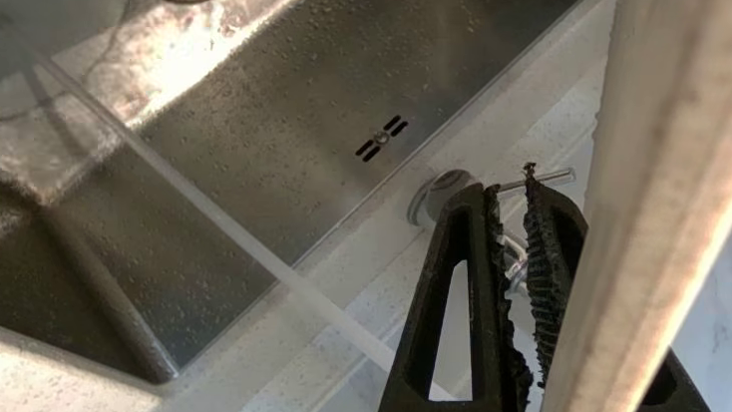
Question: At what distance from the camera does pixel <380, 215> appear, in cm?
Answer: 52.4 cm

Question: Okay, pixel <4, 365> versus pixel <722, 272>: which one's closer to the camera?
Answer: pixel <4, 365>

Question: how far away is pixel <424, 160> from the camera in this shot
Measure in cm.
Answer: 52.6 cm

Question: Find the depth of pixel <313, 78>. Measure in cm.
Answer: 57.8 cm

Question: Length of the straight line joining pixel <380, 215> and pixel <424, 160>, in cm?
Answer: 5.8 cm

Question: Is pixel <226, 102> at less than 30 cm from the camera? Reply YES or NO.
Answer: NO

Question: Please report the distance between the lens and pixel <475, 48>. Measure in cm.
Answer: 56.2 cm

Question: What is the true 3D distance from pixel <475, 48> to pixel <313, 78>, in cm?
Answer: 14.5 cm

